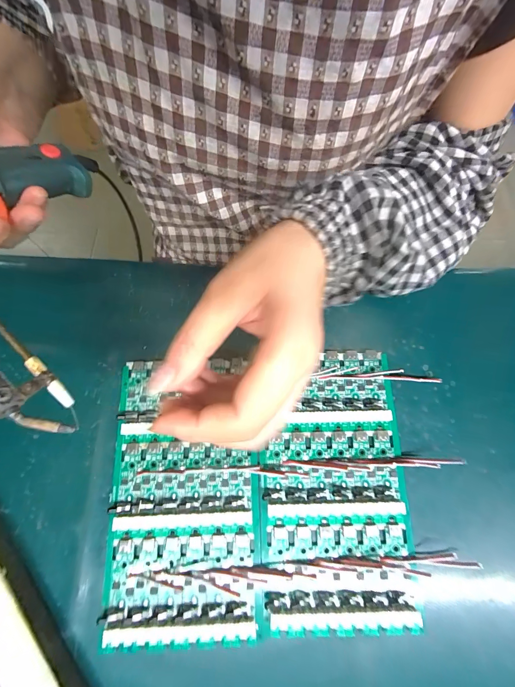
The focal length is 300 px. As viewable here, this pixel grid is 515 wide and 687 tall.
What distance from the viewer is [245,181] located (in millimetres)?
216

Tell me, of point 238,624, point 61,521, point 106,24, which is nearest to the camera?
point 106,24

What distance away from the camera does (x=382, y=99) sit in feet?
0.549

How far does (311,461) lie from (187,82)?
0.834 feet

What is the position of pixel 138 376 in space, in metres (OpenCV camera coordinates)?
(-0.096, 0.027, 0.242)

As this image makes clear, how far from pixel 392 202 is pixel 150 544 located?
0.275 metres

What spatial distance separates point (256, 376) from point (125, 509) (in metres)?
0.161

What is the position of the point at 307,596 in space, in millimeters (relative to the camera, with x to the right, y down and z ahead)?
(33, 168, 198)

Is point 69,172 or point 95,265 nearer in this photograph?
point 69,172

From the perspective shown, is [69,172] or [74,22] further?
[69,172]

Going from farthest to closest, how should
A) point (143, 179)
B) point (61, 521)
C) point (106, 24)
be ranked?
point (143, 179) > point (61, 521) > point (106, 24)

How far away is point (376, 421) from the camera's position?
9.08 inches

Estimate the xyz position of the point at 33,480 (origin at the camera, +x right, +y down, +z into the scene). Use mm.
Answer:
(-167, 102, 222)

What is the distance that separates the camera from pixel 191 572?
202mm

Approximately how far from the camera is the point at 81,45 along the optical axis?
0.556 ft

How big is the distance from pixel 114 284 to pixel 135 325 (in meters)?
0.044

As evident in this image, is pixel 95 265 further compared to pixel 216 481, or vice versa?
pixel 95 265

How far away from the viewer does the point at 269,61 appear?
0.505 ft

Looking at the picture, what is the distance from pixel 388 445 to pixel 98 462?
0.724 feet

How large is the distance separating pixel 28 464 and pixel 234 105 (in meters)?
0.284

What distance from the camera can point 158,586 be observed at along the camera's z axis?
20.0 cm

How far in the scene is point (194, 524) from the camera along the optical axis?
209mm

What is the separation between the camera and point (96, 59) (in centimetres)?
17.1
